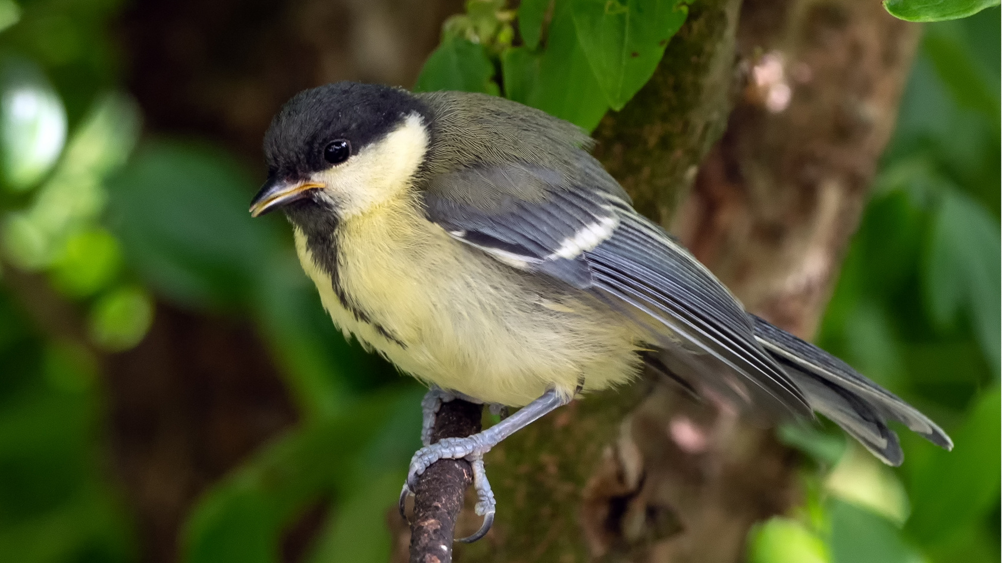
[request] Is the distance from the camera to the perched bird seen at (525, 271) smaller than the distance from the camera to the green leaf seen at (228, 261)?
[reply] yes
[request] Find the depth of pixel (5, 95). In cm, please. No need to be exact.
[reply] 30 cm
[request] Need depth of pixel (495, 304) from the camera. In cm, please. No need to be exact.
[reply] 23 cm
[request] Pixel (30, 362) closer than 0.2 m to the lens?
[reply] no
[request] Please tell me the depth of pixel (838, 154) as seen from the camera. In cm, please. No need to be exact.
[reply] 29 cm
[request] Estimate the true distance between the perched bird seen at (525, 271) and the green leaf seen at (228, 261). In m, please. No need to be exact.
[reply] 0.09 m
